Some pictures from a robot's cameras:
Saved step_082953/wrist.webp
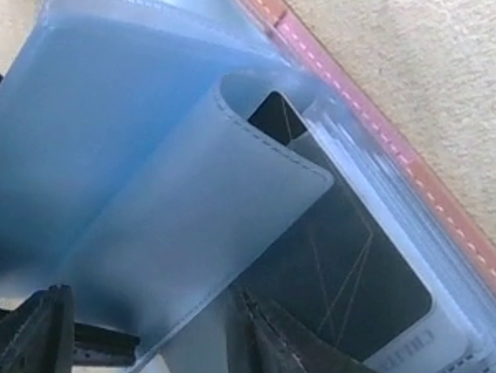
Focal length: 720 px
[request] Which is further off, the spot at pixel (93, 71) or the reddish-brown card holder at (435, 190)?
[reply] reddish-brown card holder at (435, 190)
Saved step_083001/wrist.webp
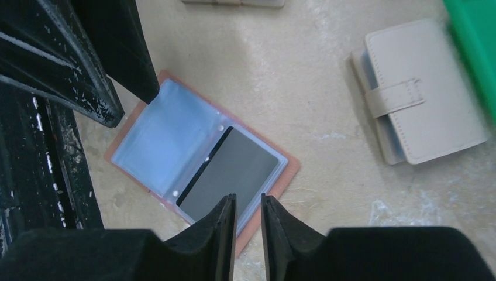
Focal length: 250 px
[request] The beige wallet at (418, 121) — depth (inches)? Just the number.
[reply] 7.3
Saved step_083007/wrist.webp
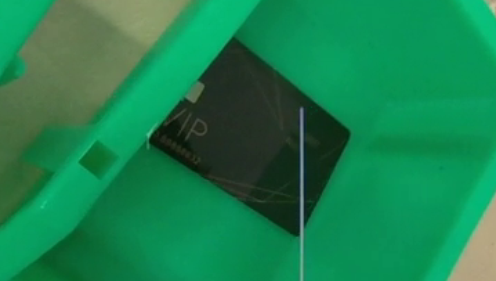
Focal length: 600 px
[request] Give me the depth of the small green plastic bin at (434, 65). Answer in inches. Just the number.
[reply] 9.3
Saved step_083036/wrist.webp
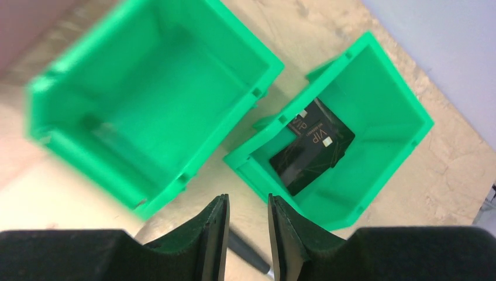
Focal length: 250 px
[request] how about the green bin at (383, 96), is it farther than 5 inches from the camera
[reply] Yep.
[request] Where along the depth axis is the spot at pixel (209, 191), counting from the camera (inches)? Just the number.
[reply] 10.9
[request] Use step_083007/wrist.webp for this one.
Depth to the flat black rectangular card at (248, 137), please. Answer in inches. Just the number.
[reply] 9.6
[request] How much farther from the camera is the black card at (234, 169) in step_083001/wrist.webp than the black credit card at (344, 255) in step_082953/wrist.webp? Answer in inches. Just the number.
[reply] 3.0
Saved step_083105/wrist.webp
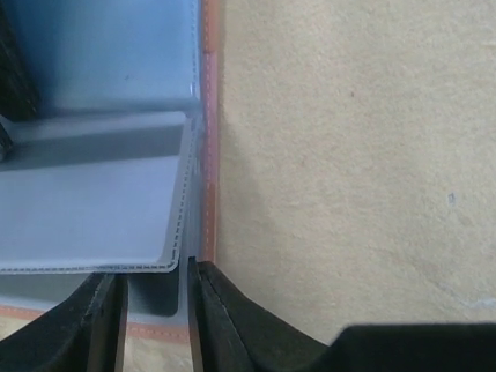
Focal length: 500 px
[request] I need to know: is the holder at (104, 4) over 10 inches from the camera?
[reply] Nope.
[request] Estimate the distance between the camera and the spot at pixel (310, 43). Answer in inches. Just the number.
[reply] 6.2
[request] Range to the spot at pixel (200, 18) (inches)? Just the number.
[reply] 6.0
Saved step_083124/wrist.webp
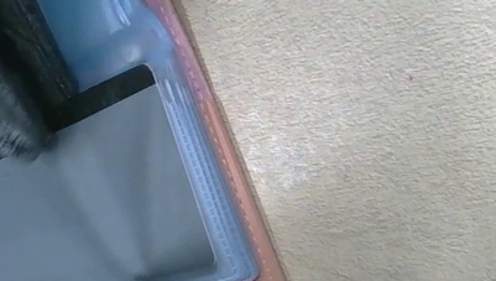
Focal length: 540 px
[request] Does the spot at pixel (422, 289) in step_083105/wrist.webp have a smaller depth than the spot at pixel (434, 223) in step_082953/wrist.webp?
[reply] Nope.
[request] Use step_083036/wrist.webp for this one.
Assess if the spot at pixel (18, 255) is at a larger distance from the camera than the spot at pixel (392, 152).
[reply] Nope.
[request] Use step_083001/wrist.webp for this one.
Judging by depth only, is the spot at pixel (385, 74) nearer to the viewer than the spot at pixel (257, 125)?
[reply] Yep.
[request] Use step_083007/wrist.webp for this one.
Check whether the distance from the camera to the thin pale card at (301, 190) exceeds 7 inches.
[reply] Yep.
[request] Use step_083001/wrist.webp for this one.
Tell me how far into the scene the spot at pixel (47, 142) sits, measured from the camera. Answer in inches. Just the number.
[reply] 10.2
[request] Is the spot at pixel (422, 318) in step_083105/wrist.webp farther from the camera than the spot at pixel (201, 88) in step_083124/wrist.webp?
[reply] Yep.
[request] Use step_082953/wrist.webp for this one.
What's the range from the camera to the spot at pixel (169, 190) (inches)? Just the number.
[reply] 5.8
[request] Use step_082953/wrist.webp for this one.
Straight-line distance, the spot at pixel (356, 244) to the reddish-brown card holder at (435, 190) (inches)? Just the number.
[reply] 0.8
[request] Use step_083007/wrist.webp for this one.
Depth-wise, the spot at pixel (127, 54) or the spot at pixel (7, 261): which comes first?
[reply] spot at pixel (7, 261)
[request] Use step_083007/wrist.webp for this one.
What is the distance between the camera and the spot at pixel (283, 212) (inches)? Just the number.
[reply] 10.0
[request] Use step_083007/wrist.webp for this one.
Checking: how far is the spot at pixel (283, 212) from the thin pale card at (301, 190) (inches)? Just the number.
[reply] 0.5
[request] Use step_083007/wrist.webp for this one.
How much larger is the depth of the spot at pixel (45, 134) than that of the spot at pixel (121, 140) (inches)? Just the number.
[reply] 2.3
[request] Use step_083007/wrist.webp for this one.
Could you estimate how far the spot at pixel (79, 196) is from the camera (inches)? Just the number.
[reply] 5.6
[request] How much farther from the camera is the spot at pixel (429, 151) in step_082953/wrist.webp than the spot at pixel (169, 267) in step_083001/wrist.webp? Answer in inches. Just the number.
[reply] 4.0
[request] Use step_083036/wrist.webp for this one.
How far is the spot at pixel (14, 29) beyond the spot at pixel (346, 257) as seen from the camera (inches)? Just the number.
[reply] 6.2
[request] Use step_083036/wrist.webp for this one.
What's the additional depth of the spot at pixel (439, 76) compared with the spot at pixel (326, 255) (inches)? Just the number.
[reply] 12.0
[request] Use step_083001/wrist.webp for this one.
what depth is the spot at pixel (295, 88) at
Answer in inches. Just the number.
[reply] 9.1
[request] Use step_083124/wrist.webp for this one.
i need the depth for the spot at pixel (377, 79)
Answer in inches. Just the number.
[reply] 4.8
